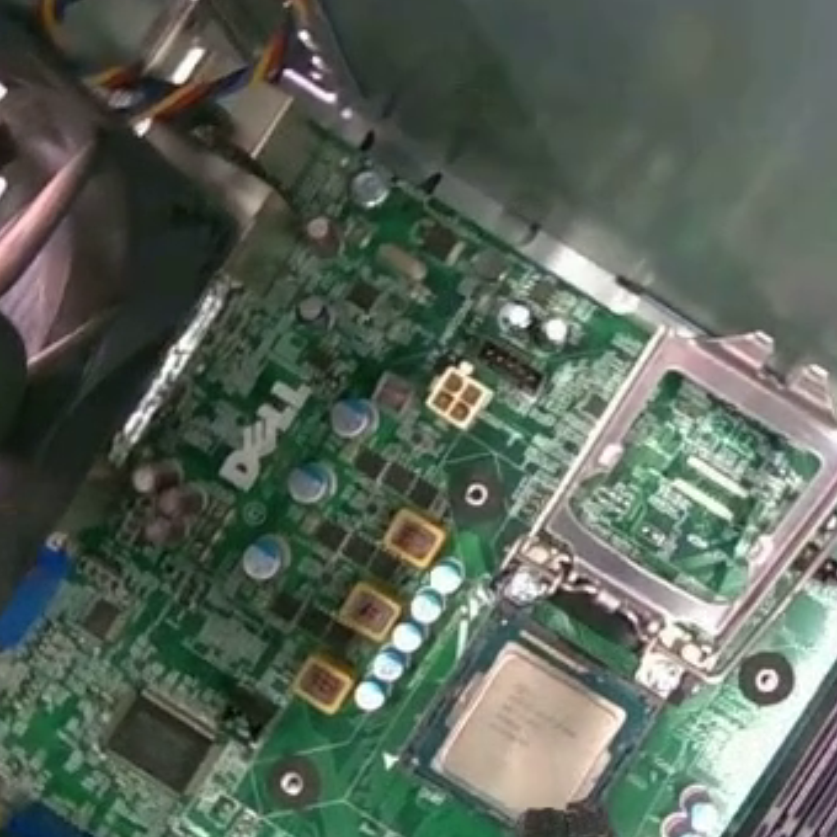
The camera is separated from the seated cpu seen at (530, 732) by 8.2 in.
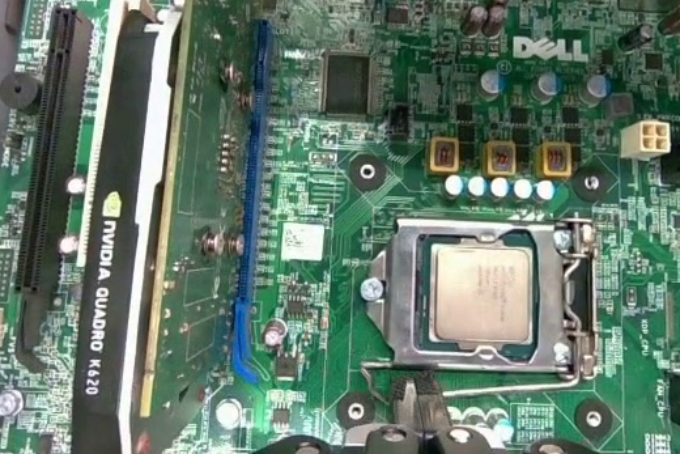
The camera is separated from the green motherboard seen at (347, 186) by 6.7 in.
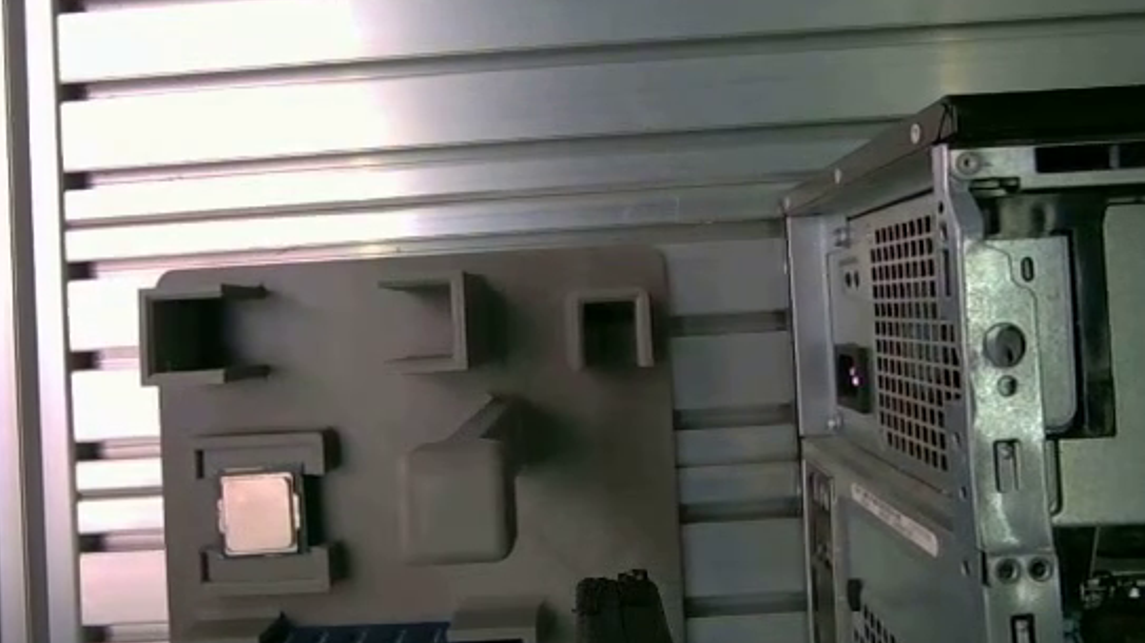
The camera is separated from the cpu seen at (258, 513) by 13.4 in.
